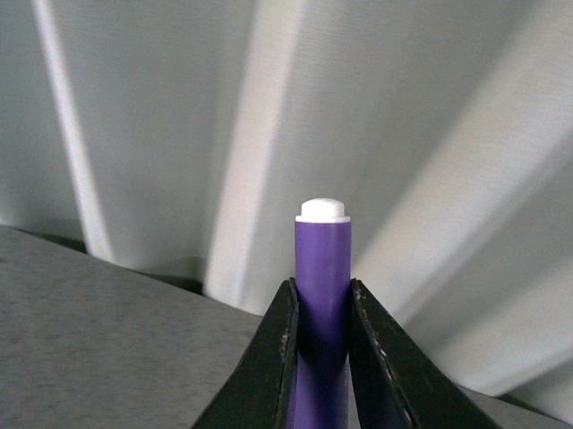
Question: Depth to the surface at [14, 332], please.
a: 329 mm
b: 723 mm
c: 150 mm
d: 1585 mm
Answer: a

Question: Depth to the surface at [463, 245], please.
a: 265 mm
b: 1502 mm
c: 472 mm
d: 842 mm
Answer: a

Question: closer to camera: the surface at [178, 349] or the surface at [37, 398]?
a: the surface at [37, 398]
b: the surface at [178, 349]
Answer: a

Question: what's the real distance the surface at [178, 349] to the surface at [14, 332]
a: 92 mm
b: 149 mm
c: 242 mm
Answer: b

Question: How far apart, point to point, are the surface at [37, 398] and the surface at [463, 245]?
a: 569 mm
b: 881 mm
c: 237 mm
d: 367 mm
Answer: d

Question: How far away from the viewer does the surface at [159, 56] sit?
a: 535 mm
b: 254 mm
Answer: b

